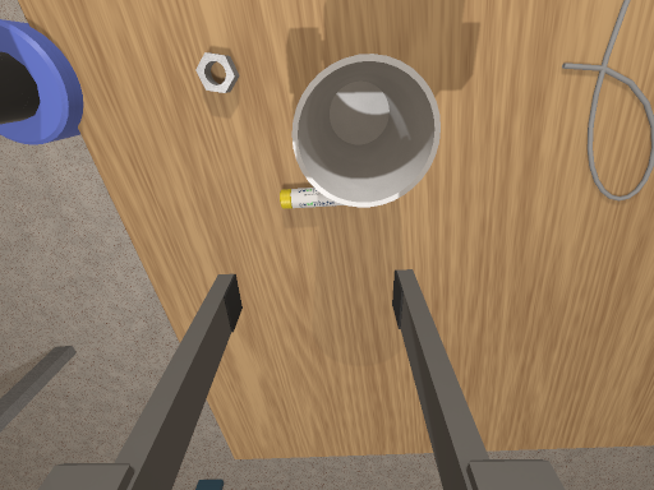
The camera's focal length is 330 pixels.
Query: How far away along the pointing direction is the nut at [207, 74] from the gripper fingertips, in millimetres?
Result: 162 mm.
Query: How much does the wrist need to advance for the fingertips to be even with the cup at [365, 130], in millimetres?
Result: 161 mm.
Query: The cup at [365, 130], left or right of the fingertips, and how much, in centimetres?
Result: 3.5 cm to the right.
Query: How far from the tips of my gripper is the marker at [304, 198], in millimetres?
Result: 151 mm.
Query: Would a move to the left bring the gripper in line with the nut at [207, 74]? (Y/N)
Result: Y.
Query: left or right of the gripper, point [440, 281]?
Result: Right.
